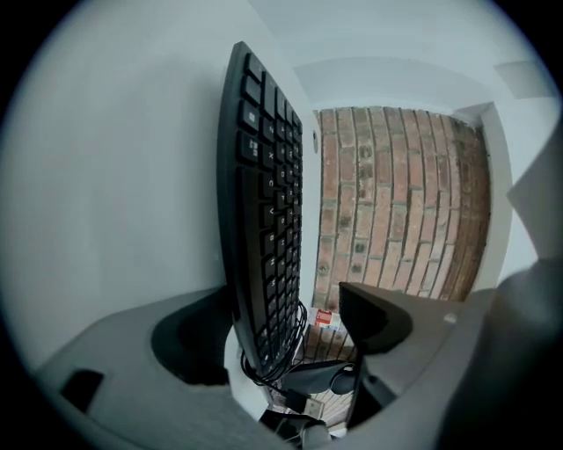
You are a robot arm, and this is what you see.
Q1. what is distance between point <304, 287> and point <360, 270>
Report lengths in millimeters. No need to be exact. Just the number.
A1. 232

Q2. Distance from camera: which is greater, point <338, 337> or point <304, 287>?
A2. point <338, 337>

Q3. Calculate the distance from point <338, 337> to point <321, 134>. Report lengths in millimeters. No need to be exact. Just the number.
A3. 927

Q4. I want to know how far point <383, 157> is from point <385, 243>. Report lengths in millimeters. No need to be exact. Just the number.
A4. 306

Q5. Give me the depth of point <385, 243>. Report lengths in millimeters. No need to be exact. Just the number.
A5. 409

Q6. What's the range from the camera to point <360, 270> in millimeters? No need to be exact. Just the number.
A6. 457

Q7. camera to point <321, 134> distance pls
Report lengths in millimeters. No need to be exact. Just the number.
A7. 449

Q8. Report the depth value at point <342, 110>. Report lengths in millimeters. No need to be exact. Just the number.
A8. 399

